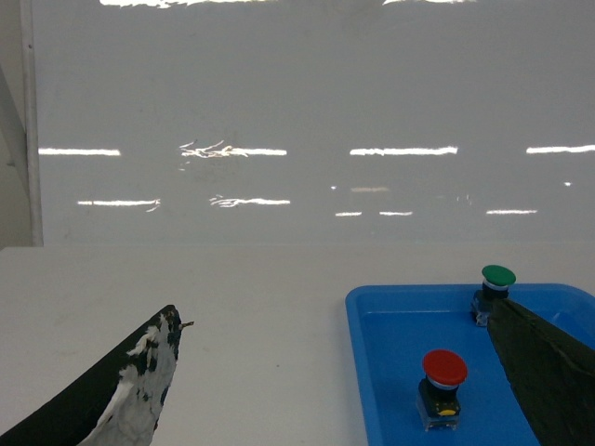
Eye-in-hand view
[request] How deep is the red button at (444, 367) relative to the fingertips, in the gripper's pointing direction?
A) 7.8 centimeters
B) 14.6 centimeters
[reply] B) 14.6 centimeters
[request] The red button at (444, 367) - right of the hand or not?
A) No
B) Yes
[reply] B) Yes
